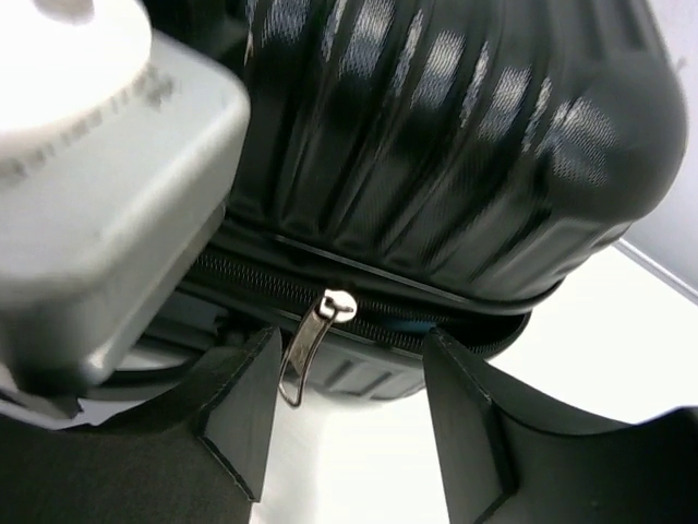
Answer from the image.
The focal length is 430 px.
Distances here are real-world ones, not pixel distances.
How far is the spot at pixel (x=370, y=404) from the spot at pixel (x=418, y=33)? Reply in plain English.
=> About 0.21 metres.
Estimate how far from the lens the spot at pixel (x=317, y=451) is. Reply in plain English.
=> That's 0.25 metres.
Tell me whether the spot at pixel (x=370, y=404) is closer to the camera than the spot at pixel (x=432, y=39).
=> No.
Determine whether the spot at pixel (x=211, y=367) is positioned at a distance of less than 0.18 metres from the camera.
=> Yes.
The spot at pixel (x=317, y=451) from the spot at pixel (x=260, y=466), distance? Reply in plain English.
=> Approximately 0.14 metres.
